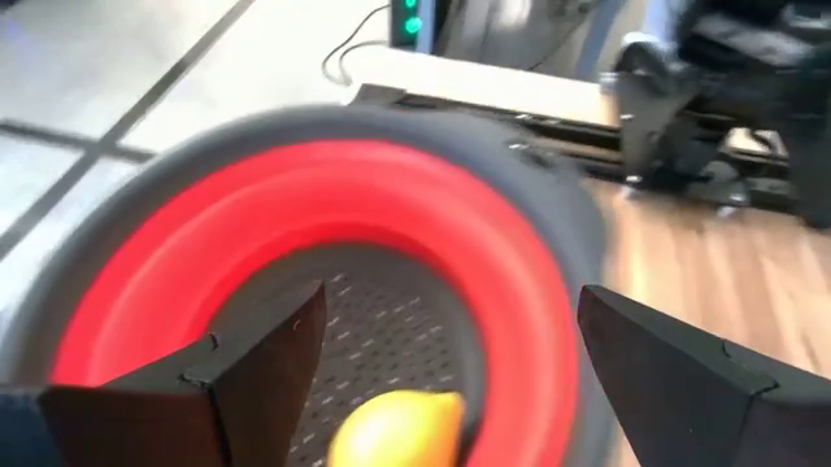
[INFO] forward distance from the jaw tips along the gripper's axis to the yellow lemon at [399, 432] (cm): 2
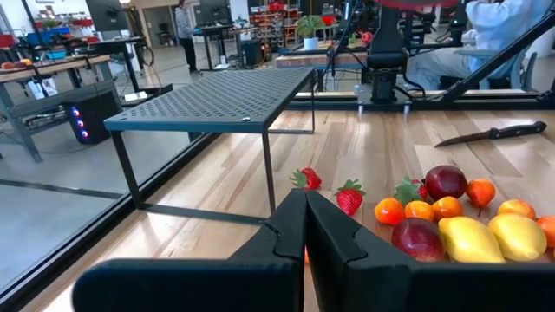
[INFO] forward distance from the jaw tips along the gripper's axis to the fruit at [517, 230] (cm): 13
